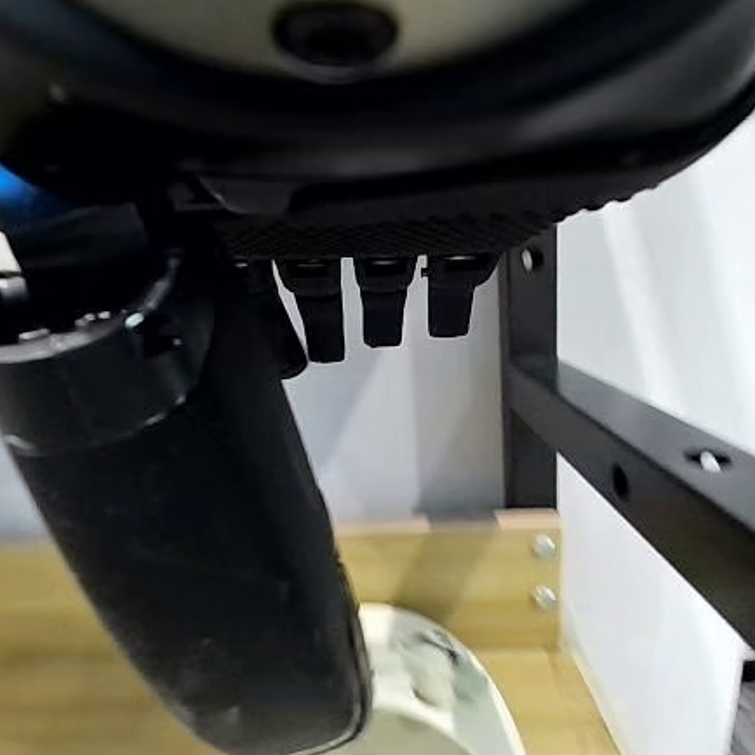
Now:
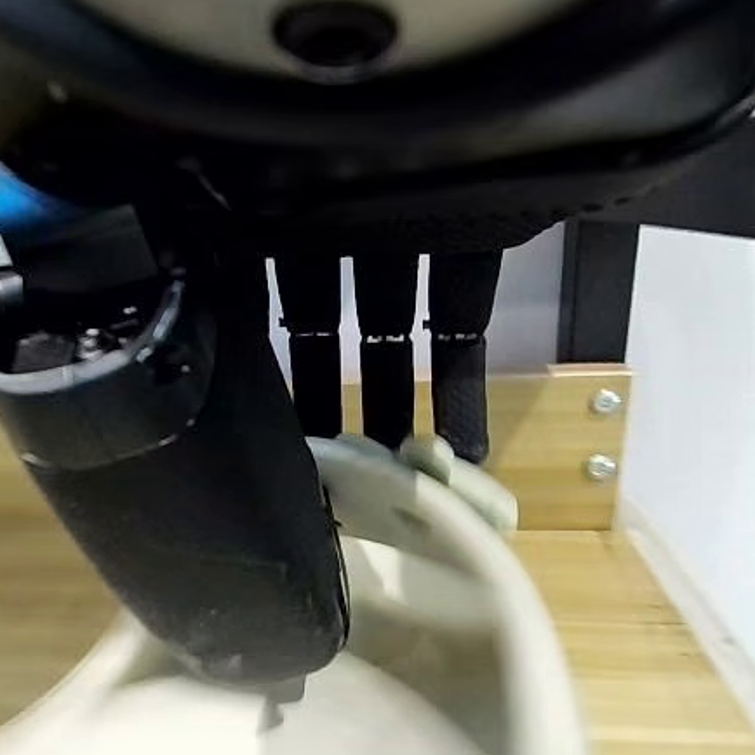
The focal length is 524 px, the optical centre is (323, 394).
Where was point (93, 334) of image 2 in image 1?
on the gripper
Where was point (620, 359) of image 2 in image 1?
[553, 506]
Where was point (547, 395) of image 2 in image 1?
[496, 542]
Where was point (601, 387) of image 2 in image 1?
[538, 535]
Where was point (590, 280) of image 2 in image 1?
[530, 445]
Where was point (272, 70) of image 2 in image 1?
on the gripper
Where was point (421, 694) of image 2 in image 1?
out of view
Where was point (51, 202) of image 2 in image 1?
on the gripper
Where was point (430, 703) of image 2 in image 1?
out of view
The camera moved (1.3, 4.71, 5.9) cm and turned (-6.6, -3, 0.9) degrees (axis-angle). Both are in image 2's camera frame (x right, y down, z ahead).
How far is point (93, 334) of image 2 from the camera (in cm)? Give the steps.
Same point in image 1: it moves with the camera, so can't triangulate
Depth by eye: about 5.7 cm
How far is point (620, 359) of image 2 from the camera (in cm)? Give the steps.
Same point in image 1: (553, 506)
Lens distortion: small
Corrected for the turn = (553, 506) rotated by (6.6, 3, -0.9) degrees = (583, 442)
Shift in y = 442 - 359 = 83 px
Pixels from centre = 442 - 394 = 48 px
Depth = (focal length * move down - pixels from centre * move ahead) / shift = (524 * 4.71 - 48 * 5.9) / 83 = (2468.04 - 283.2) / 83 = 2184.84 / 83 = 26.3 cm
